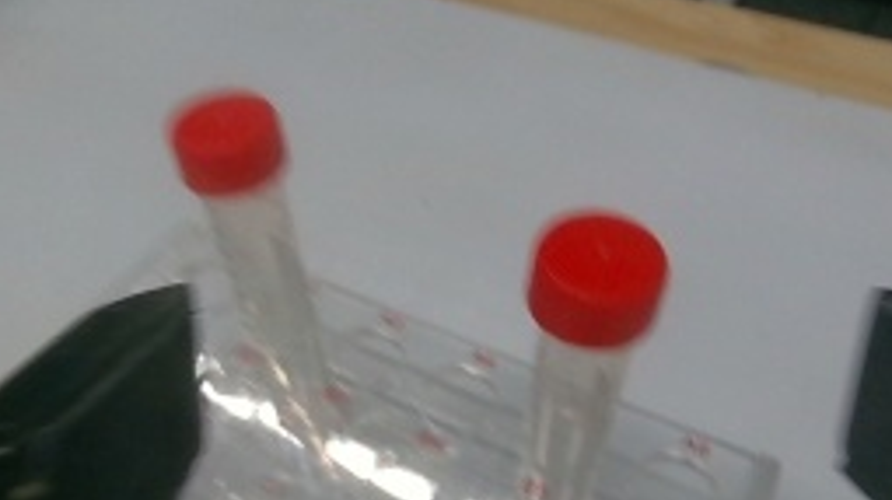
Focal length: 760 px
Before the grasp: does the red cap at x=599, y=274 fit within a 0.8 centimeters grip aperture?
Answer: no
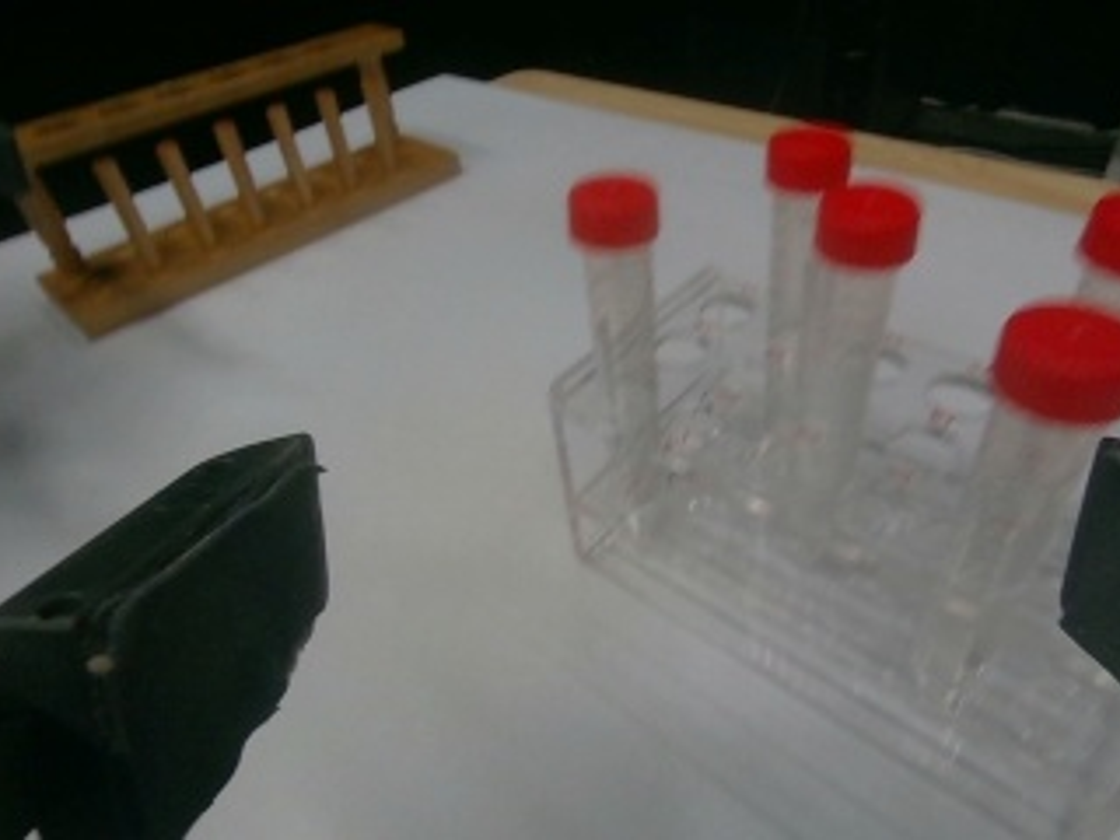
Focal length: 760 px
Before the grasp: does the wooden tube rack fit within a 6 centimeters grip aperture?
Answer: no
